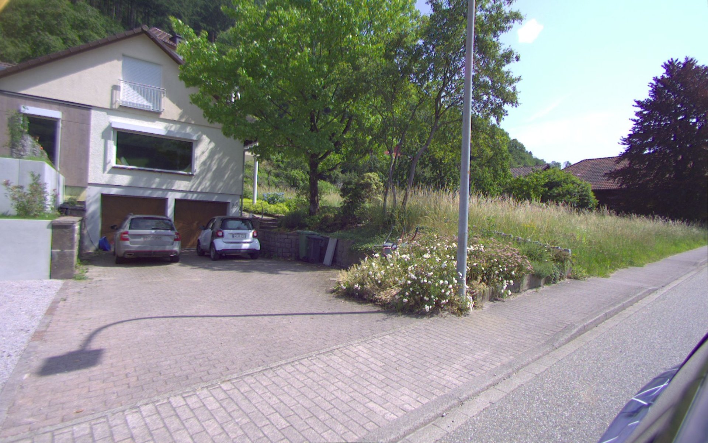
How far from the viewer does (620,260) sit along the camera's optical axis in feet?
36.3

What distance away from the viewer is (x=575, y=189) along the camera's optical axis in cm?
3708

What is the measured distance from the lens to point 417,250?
23.6ft

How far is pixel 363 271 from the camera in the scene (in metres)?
6.75

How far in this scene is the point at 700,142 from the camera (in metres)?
27.8

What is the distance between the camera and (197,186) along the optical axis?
16.3m

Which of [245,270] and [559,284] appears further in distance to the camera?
[245,270]

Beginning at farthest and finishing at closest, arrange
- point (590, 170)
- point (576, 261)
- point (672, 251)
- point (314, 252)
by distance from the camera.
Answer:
point (590, 170) → point (672, 251) → point (314, 252) → point (576, 261)

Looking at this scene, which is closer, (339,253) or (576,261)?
(576,261)

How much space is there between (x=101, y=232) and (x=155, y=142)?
6.39 m

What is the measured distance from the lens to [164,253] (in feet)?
35.0

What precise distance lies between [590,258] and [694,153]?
34.5 m

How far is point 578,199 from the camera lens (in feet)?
119

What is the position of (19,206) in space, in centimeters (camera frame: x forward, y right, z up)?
(787, -708, 23)

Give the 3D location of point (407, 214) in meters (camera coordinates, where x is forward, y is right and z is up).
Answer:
(11.30, 1.80, 0.09)

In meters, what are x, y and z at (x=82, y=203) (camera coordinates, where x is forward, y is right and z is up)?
(13.99, -10.20, 0.51)

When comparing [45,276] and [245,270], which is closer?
[45,276]

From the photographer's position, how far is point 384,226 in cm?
1218

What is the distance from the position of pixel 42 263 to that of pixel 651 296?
40.9ft

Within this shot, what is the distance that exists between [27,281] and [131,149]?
54.5ft

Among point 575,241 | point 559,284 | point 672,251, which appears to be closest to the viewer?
point 559,284

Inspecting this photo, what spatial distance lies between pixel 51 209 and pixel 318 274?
7720 mm

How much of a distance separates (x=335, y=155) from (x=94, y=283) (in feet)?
40.0
